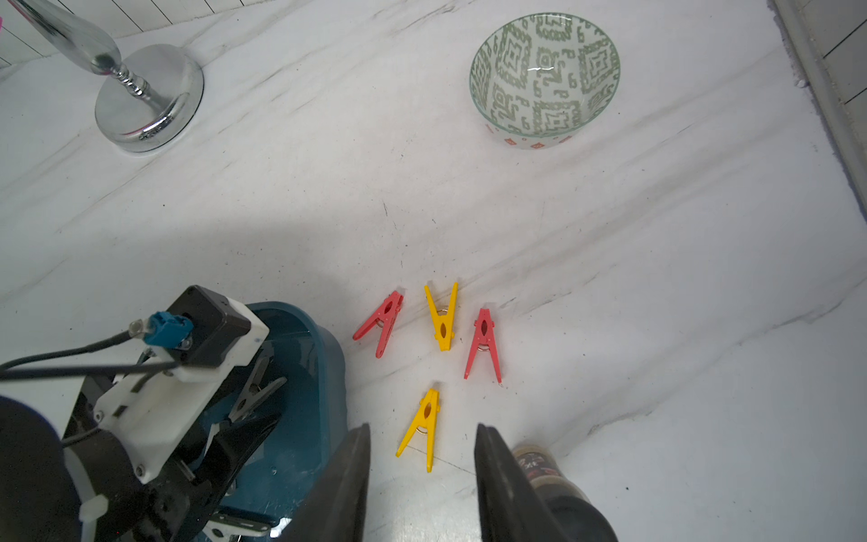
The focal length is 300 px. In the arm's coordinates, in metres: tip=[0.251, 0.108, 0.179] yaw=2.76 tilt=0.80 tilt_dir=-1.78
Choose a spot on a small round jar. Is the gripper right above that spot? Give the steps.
Small round jar: pixel (535, 461)
Where the gripper would land: (460, 405)
Error right in the picture ≈ 0.050 m
Error up in the picture ≈ -0.028 m
Picture right, in the arm's axes = (cos(yaw), sin(yaw)) = (cos(2.76), sin(2.76)) = (-0.928, 0.372)
Picture up, in the arm's axes = (-sin(yaw), cos(yaw)) = (-0.372, -0.928)
Move = error right × picture right + error up × picture up = 0.050 × (-0.928, 0.372) + (-0.028) × (-0.372, -0.928) = (-0.036, 0.045) m
New position = tip + move = (0.251, 0.108) + (-0.036, 0.045) = (0.215, 0.153) m
Distance to move = √((-0.036)² + 0.045²) = 0.058 m
Lined up (within 0.02 m)? 0.058 ≥ 0.02, so no
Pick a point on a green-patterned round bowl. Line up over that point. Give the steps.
Green-patterned round bowl: pixel (544, 74)
Where the gripper would land: (460, 405)
Error right in the picture ≈ 0.092 m
Error up in the picture ≈ 0.286 m
Picture right, in the arm's axes = (cos(yaw), sin(yaw)) = (cos(2.76), sin(2.76)) = (-0.928, 0.372)
Picture up, in the arm's axes = (-sin(yaw), cos(yaw)) = (-0.372, -0.928)
Move = error right × picture right + error up × picture up = 0.092 × (-0.928, 0.372) + 0.286 × (-0.372, -0.928) = (-0.192, -0.231) m
New position = tip + move = (0.251, 0.108) + (-0.192, -0.231) = (0.059, -0.123) m
Distance to move = √((-0.192)² + (-0.231)²) = 0.300 m
Lined up already (within 0.02 m)? 0.300 ≥ 0.02, so no
